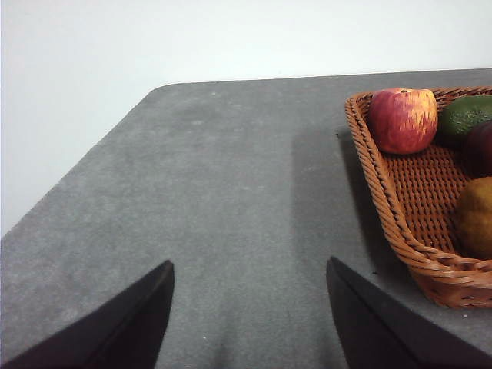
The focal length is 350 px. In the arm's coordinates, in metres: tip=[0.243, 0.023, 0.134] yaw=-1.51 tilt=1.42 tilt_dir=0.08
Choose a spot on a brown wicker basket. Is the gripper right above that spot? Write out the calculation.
Brown wicker basket: pixel (393, 222)
Spot straight below the gripper: below the image
Offset right in the image ≈ 0.085 m
Offset up in the image ≈ 0.089 m
Image right, in the arm's axes = (cos(yaw), sin(yaw)) = (cos(-1.51), sin(-1.51)) = (0.061, -0.998)
Image up, in the arm's axes = (-sin(yaw), cos(yaw)) = (0.998, 0.061)
Move = offset right × image right + offset up × image up = 0.085 × (0.061, -0.998) + 0.089 × (0.998, 0.061) = (0.094, -0.079) m
Goal = tip + move = (0.243, 0.023) + (0.094, -0.079) = (0.337, -0.056) m
Distance to move = √(0.094² + (-0.079)²) = 0.123 m
Lined up (within 0.02 m)? 0.123 ≥ 0.02, so no
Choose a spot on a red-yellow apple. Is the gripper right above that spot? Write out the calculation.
Red-yellow apple: pixel (403, 120)
Spot straight below the gripper: below the image
Offset right in the image ≈ 0.148 m
Offset up in the image ≈ 0.247 m
Image right, in the arm's axes = (cos(yaw), sin(yaw)) = (cos(-1.51), sin(-1.51)) = (0.061, -0.998)
Image up, in the arm's axes = (-sin(yaw), cos(yaw)) = (0.998, 0.061)
Move = offset right × image right + offset up × image up = 0.148 × (0.061, -0.998) + 0.247 × (0.998, 0.061) = (0.256, -0.133) m
Goal = tip + move = (0.243, 0.023) + (0.256, -0.133) = (0.499, -0.110) m
Distance to move = √(0.256² + (-0.133)²) = 0.288 m
Lined up (within 0.02 m)? 0.288 ≥ 0.02, so no
